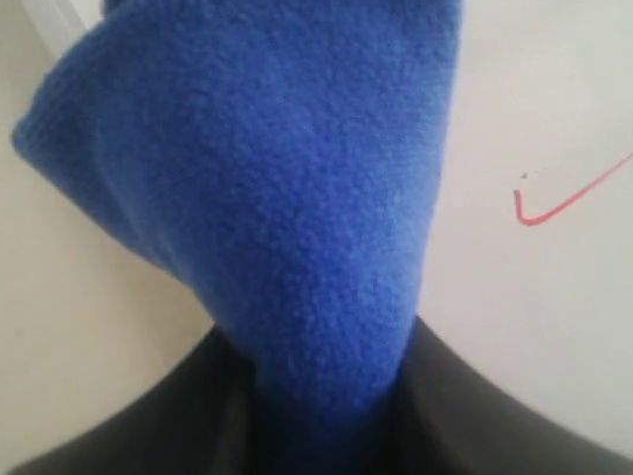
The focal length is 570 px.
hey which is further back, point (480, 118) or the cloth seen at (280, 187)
Point (480, 118).
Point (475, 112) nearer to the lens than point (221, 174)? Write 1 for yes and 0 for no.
0
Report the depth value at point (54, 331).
22.1cm.
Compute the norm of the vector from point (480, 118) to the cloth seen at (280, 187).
17.8cm.
